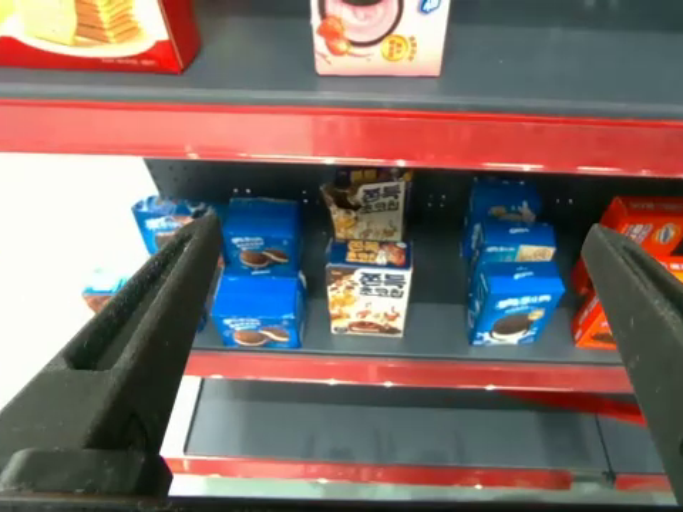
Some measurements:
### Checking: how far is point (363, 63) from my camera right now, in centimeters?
Maybe 34.4 centimeters.

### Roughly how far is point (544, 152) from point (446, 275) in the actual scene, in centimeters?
Somewhere around 42.9 centimeters.

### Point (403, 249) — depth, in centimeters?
Close to 58.1 centimeters.

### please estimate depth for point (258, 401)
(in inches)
The camera is 40.0 inches from point (258, 401).

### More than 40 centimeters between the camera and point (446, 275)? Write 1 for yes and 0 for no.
1

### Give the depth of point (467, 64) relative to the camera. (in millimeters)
359 millimeters.

